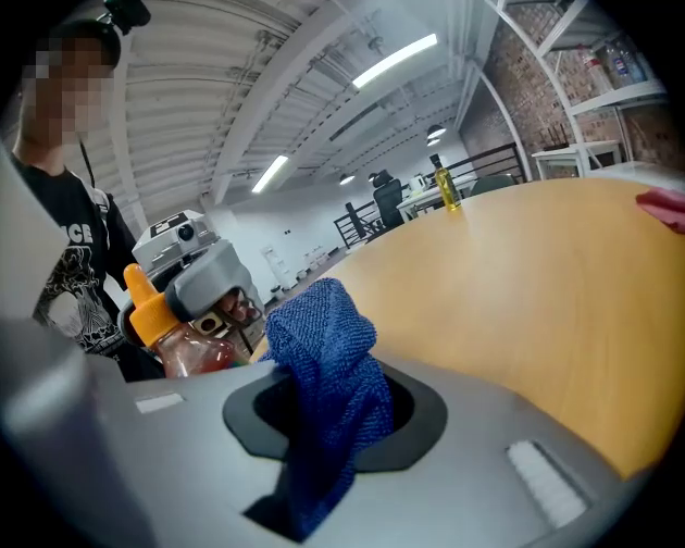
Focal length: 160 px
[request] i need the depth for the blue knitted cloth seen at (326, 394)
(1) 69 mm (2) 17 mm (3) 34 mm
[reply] 1
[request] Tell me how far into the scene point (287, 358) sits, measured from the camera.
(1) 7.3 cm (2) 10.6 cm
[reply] 1
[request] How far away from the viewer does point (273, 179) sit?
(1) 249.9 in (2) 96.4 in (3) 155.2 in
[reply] 3
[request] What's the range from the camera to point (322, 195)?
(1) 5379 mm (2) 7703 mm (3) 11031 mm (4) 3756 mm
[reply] 1
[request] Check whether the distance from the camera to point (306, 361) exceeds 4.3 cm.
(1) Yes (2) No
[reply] 1
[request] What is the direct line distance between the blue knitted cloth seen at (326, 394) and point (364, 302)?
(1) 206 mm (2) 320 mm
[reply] 1
